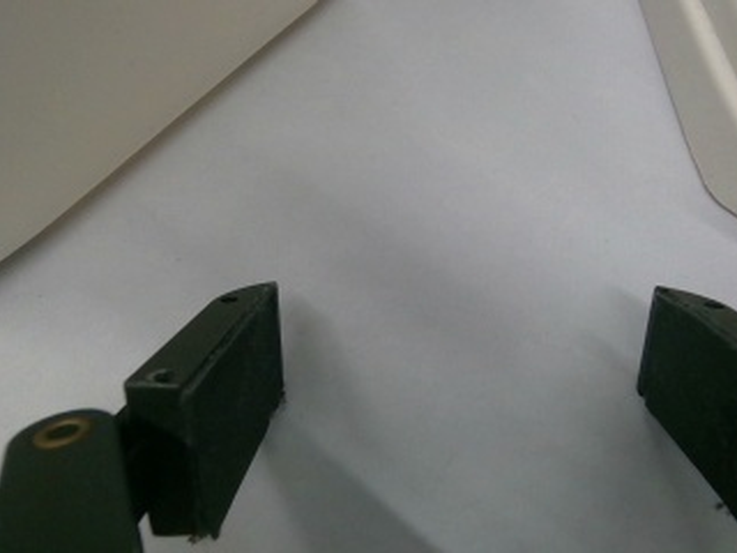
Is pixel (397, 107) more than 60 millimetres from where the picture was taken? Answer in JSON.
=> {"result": true}
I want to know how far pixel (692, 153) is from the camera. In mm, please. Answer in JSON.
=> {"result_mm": 126}
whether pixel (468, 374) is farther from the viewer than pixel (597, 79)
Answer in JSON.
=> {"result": false}
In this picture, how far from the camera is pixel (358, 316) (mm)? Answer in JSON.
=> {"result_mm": 114}
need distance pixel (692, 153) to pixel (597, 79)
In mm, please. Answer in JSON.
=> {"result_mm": 36}
